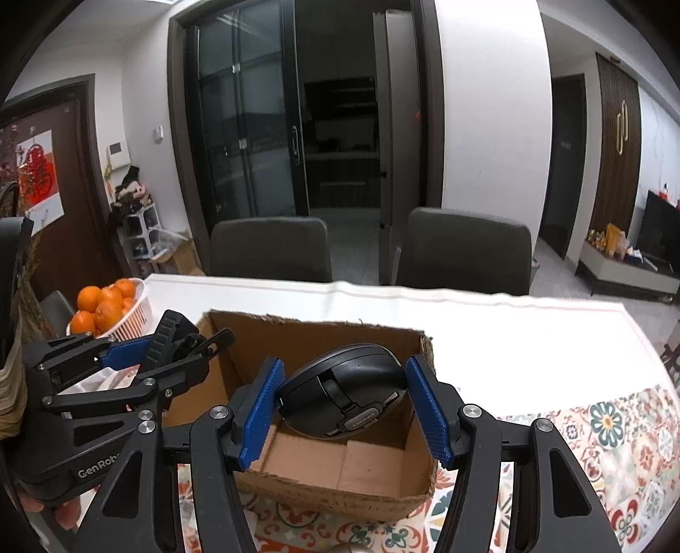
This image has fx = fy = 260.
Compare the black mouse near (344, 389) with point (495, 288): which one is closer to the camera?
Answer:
black mouse near (344, 389)
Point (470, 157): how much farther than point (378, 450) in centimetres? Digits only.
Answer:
75.0
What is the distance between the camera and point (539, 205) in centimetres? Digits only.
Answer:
104.0
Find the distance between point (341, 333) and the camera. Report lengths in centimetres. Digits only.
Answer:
23.4
